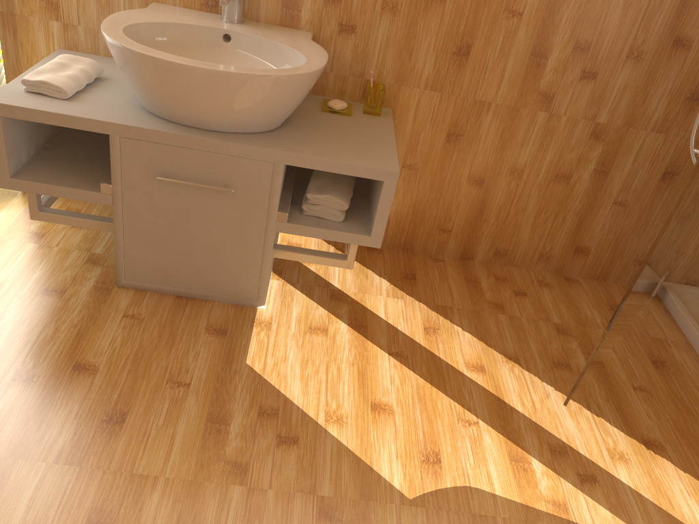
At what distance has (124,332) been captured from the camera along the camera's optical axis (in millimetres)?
1801

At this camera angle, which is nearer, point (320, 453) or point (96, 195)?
point (320, 453)

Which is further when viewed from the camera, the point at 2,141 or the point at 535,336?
the point at 535,336

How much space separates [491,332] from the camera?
2.12m

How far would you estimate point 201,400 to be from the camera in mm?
1645

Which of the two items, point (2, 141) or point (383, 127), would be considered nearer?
point (2, 141)

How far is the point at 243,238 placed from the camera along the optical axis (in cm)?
185

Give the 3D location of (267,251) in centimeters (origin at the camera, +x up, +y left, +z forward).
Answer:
(3, 25, 188)

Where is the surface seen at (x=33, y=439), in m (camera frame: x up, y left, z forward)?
(-0.43, 0.76, 1.46)

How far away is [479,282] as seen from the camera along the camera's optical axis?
236cm

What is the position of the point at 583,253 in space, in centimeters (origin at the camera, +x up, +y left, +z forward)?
(3, -95, 246)

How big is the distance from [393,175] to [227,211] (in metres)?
0.50

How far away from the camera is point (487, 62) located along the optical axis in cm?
203

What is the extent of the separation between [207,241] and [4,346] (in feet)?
2.06

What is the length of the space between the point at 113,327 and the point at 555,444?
4.41 feet

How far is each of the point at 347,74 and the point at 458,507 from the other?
54.9 inches

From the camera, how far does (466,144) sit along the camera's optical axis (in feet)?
7.21

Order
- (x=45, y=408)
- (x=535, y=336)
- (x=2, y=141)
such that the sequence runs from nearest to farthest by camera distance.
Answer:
1. (x=45, y=408)
2. (x=2, y=141)
3. (x=535, y=336)

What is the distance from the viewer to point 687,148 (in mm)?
2199

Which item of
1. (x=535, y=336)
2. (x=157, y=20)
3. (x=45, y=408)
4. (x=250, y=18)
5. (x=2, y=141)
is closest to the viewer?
(x=45, y=408)

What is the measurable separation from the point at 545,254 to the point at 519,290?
0.21m

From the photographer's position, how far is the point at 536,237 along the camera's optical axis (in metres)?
2.42

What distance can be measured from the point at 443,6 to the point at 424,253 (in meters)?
0.95
